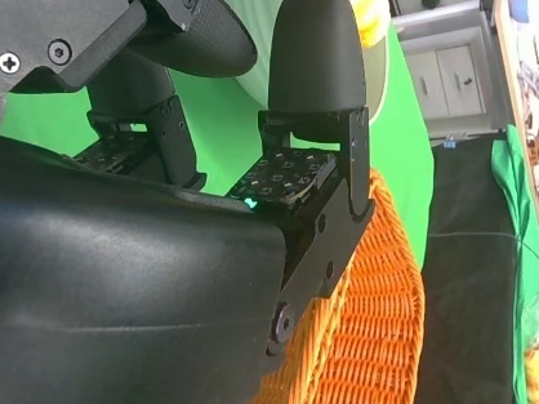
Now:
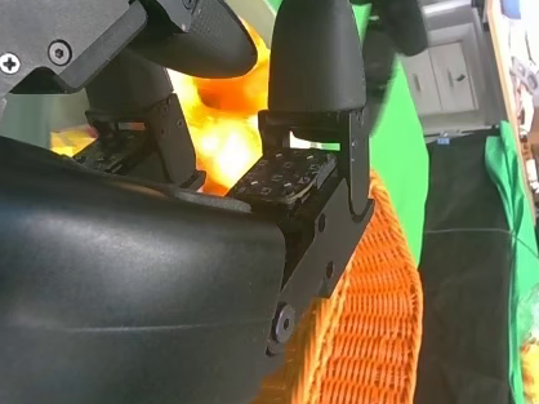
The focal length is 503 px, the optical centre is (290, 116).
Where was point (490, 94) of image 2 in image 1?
[498, 98]
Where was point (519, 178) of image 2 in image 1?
[525, 183]
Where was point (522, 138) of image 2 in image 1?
[530, 143]
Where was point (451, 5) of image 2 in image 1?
[459, 9]
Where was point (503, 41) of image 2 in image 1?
[511, 45]
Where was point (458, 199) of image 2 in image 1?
[463, 203]
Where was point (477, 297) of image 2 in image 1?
[482, 302]
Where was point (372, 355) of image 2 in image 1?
[372, 357]
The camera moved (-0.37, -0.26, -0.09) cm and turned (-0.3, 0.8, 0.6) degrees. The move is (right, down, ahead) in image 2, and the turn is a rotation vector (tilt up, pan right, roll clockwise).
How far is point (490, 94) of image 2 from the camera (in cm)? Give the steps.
Same point in image 1: (498, 98)
Lens distortion: small
With the camera's turn undone = (498, 98) rotated by (0.3, -0.8, -0.6) degrees = (490, 93)
Parallax in y = 93 - 94 = -1 px, too small to triangulate
Depth: about 207.3 cm
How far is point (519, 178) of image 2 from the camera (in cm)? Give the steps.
Same point in image 1: (525, 183)
Lens distortion: small
With the camera's turn undone = (525, 183) rotated by (0.3, -0.8, -0.6) degrees = (517, 177)
Parallax in x = 517 - 519 = -2 px, too small to triangulate
Depth: about 122.9 cm
